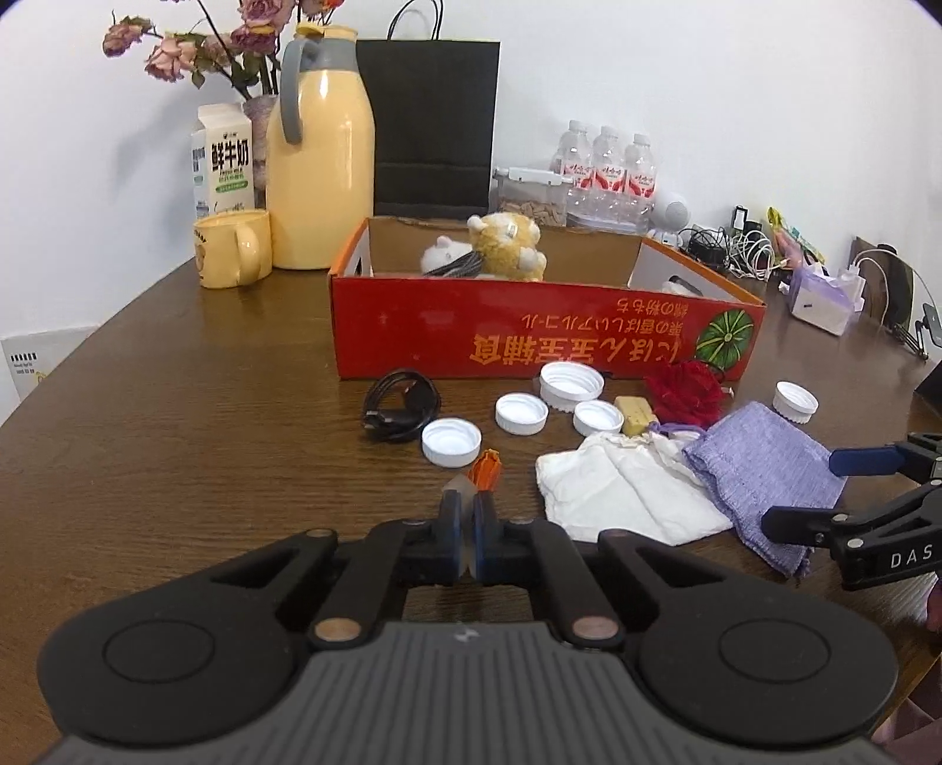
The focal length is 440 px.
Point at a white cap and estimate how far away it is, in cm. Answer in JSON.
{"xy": [449, 442], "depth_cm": 22.1}
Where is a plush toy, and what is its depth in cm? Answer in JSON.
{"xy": [505, 237], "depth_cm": 33.1}
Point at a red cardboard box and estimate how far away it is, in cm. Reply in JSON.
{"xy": [600, 309], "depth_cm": 27.2}
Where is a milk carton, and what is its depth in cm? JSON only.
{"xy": [224, 187], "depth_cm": 48.4}
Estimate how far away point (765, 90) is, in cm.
60.6
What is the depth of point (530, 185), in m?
0.59
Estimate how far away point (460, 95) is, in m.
0.52
